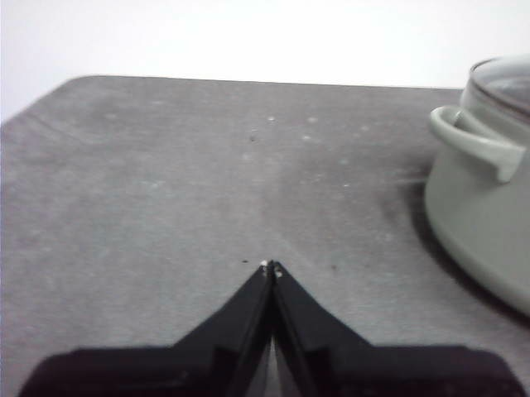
Nudging the lid near (501, 78) sideways with fingers on its right side in the camera's view: away from the gripper or toward the gripper? Return JSON.
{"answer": "toward the gripper"}

Should a rope on the handle near (501, 149) be pulled rightwards to centre it in the frame? Return JSON.
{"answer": "no"}

